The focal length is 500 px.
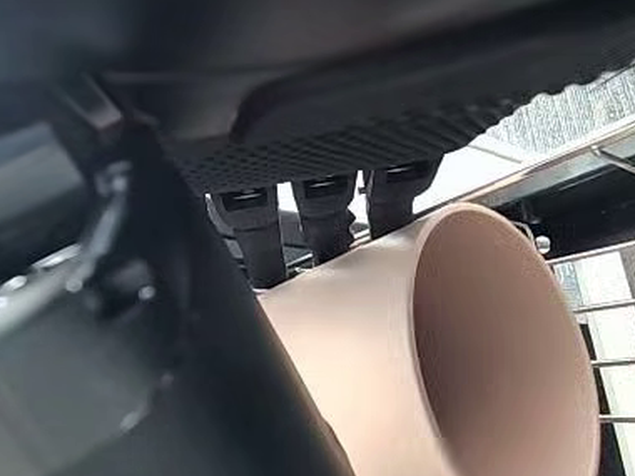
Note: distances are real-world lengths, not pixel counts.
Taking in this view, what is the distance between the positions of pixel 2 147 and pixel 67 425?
0.029m

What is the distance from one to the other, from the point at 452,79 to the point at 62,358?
56mm

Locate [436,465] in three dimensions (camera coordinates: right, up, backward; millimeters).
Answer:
(24, -46, -107)

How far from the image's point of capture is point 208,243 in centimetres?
6.2

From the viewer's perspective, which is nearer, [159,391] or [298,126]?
[159,391]

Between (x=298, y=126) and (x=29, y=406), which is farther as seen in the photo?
(x=298, y=126)

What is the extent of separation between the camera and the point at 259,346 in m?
0.064

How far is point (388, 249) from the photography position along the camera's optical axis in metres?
0.131

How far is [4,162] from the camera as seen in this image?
0.163 feet

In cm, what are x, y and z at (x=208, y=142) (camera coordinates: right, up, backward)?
(-1.5, 1.3, -6.9)

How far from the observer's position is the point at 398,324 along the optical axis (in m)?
0.110

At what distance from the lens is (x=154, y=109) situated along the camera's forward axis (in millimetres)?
58

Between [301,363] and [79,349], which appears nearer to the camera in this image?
[79,349]

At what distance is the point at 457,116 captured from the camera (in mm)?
80

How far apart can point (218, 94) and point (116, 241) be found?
0.069 ft

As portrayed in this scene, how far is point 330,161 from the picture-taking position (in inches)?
3.64
